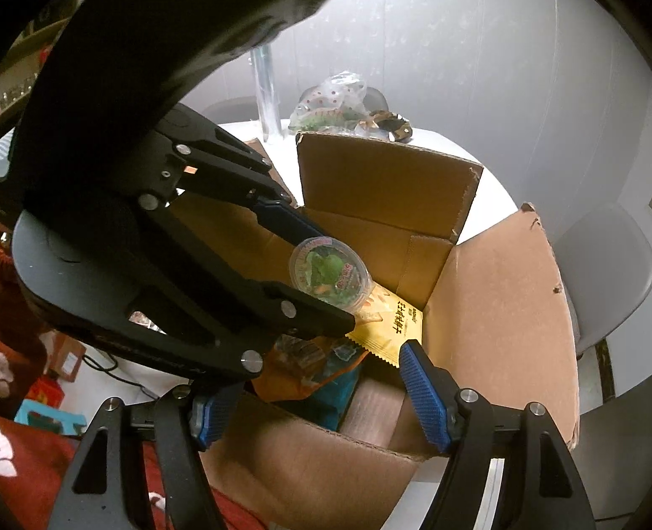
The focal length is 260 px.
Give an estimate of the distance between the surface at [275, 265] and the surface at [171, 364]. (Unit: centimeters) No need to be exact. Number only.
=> 14
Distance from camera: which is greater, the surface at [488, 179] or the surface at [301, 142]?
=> surface at [488, 179]
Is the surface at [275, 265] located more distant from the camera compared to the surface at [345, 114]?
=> no
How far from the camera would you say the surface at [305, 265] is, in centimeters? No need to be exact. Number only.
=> 15
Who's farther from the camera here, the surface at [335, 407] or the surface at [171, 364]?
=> surface at [335, 407]
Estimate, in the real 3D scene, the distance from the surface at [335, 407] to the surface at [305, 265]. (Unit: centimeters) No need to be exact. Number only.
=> 11
